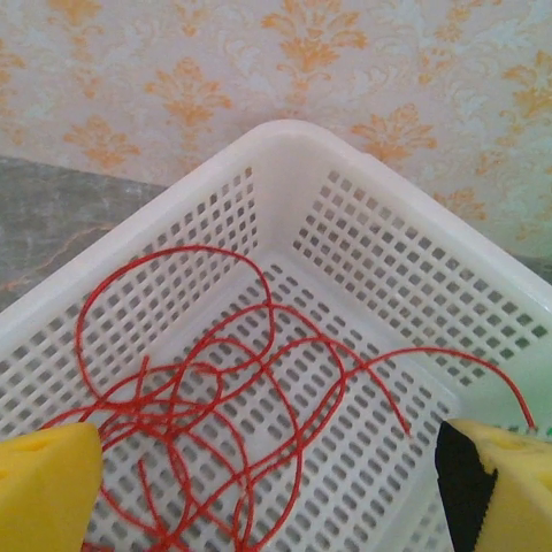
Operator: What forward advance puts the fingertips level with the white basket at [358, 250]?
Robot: About 22.8 cm.
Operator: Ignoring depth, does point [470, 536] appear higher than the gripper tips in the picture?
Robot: No.
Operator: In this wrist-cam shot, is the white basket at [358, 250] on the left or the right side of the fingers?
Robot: Right.
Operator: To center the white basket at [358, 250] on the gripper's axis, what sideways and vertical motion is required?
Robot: 6.7 cm to the right; 5.0 cm down.
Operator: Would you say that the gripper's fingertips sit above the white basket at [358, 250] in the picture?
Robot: No.
